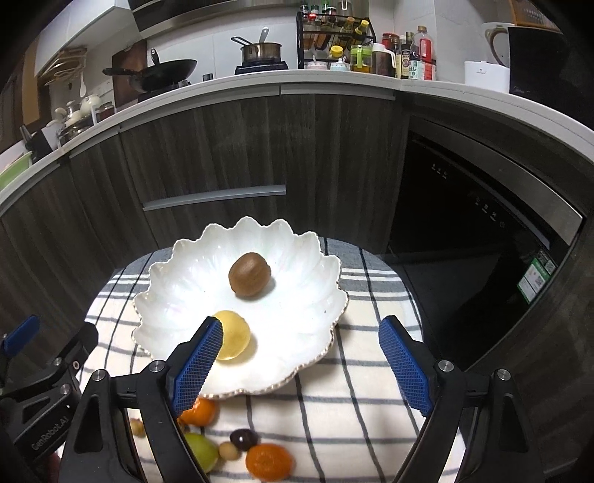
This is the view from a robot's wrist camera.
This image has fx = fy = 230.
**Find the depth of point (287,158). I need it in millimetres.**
Around 695 millimetres.

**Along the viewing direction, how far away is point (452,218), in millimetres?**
465 millimetres or so.

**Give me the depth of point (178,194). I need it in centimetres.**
Roughly 74.5 centimetres from the viewpoint.

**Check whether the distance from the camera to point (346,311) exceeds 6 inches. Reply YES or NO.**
YES

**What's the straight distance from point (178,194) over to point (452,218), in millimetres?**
The distance is about 881 millimetres.

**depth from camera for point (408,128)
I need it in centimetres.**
Point (408,128) sits about 58.8 centimetres away.

